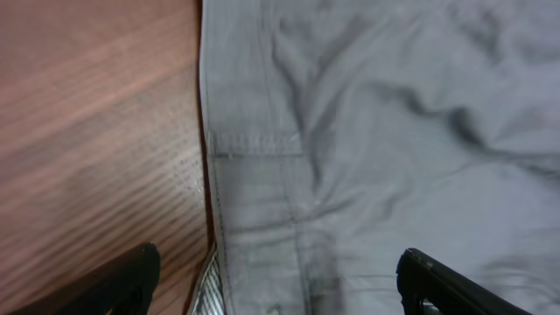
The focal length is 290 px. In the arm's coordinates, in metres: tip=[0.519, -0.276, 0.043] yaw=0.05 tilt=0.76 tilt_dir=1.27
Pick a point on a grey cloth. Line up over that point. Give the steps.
Grey cloth: at (381, 101)
Going straight down, the gripper lands at: (250, 249)
Gap right in the image ≈ 0.083 m
Gap up in the image ≈ 0.089 m
Image right, in the arm's axes = (cos(yaw), sin(yaw)) = (cos(0.05), sin(0.05)) = (0.999, 0.050)
Image up, in the arm's axes = (-sin(yaw), cos(yaw)) = (-0.050, 0.999)
Move = gap right * image right + gap up * image up = 0.083 * (0.999, 0.050) + 0.089 * (-0.050, 0.999) = (0.078, 0.093) m
Goal = tip + move = (0.519, -0.276) + (0.078, 0.093) = (0.597, -0.183) m
Length of the move = sqrt(0.078^2 + 0.093^2) = 0.121 m
Lined up before moving (within 0.02 m)? 0.121 >= 0.02, so no
